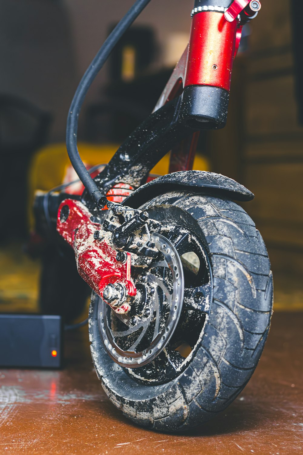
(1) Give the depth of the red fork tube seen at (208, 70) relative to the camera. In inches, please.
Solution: Roughly 33.6 inches from the viewpoint.
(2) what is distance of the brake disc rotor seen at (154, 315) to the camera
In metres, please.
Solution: 0.816 metres or so.
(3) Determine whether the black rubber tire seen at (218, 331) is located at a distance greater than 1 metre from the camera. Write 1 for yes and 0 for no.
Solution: 0
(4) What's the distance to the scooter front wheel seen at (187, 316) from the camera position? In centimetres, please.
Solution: Approximately 80.6 centimetres.
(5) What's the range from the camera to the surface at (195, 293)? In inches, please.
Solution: Maybe 31.1 inches.
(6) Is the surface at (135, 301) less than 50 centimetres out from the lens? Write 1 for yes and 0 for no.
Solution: 0
